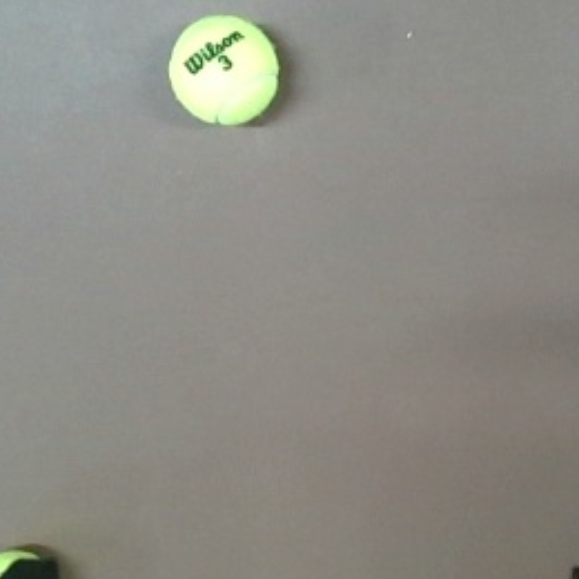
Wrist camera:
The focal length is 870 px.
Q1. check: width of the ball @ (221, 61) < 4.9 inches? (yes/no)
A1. yes

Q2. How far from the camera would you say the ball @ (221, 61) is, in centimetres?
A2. around 52.6 centimetres

